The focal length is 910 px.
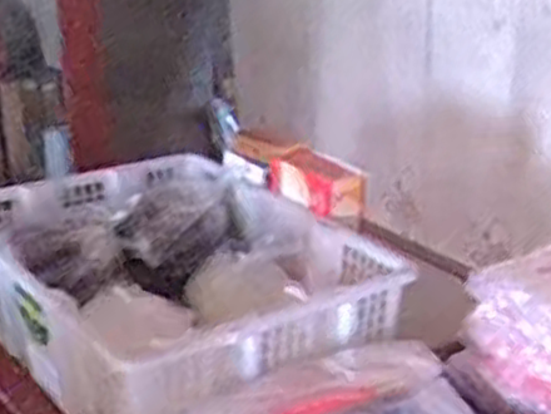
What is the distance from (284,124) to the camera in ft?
7.702

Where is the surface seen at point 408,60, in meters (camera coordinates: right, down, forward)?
(0.290, -0.317, 1.984)

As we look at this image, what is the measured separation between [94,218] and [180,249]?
0.338ft

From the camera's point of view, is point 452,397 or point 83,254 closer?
point 452,397

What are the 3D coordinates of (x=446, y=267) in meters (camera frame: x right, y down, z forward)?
(0.222, 0.079, 1.175)

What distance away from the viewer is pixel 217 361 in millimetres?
811

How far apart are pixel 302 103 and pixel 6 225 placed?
4.132 feet

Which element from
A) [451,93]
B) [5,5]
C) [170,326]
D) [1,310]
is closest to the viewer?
[170,326]

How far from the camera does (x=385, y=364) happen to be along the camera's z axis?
0.849 metres

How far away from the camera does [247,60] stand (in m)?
2.344

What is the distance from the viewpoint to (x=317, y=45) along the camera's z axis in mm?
2181

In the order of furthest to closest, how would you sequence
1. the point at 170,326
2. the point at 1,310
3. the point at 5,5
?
1. the point at 5,5
2. the point at 1,310
3. the point at 170,326

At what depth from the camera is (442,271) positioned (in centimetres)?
116.9

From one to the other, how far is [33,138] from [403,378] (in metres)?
1.152

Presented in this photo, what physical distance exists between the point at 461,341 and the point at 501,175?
103.8cm

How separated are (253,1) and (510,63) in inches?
28.65

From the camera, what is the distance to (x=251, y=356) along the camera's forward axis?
0.855 metres

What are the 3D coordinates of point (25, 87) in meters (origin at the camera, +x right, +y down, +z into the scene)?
(-0.468, -0.224, 1.769)

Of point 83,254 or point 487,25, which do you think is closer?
point 83,254

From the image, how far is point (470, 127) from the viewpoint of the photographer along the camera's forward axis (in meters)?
1.940

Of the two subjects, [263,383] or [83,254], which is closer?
[263,383]

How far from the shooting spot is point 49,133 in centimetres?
179.9

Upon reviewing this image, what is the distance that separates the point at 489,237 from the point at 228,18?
3.122ft
